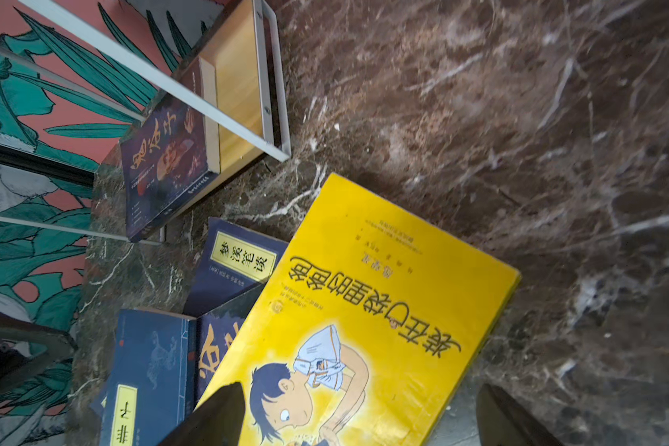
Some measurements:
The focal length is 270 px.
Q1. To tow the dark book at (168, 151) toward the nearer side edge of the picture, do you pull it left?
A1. yes

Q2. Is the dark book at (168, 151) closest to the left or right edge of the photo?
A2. left

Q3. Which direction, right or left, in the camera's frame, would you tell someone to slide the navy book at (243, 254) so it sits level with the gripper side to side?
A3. right

